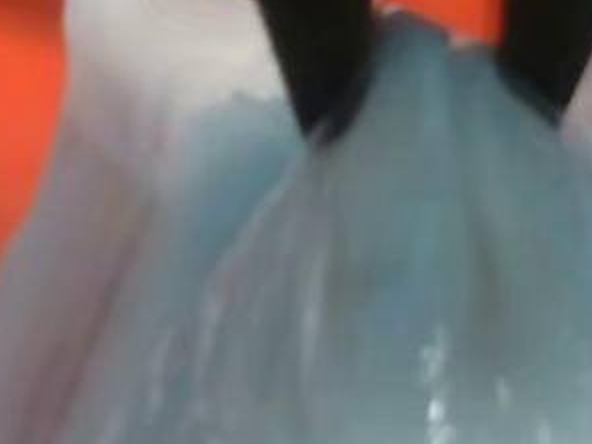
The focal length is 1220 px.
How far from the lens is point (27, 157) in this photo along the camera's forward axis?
17.3cm

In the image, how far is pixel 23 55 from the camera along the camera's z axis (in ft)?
0.60

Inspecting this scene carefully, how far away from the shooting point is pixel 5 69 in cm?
18.2

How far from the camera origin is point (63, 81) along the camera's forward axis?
0.18 metres
